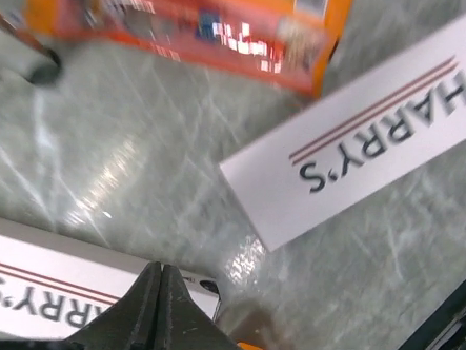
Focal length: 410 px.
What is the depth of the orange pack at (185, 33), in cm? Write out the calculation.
Actual span: about 17.6 cm
Endpoints: (36, 33), (341, 33)
Apparent span = 341 - 36 = 305 px
Depth = focal length * actual span / apparent span = 410 * 17.6 / 305 = 23.7 cm
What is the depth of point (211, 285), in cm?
25.6
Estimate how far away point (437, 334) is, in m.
0.269
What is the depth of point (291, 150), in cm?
21.7
